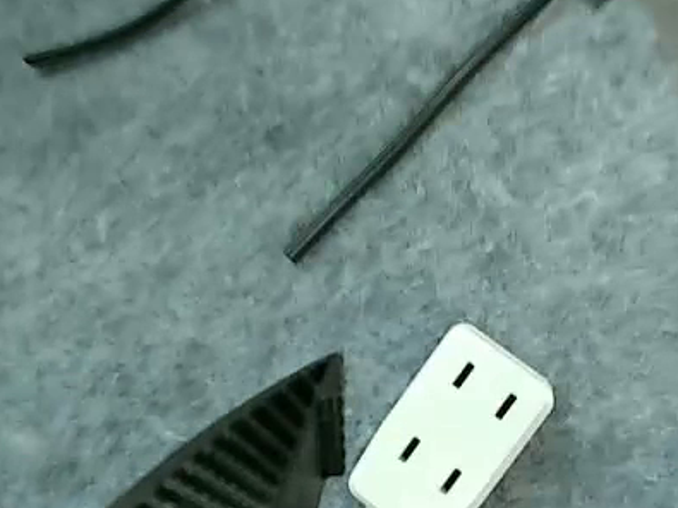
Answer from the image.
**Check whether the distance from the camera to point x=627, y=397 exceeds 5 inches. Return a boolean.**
True

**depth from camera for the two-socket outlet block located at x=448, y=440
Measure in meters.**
Around 0.175 meters

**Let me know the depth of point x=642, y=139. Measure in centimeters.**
Around 19.4 centimeters

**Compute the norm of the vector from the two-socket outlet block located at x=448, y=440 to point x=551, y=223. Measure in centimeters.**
Around 6.2 centimeters

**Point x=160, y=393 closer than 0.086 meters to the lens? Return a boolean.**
False

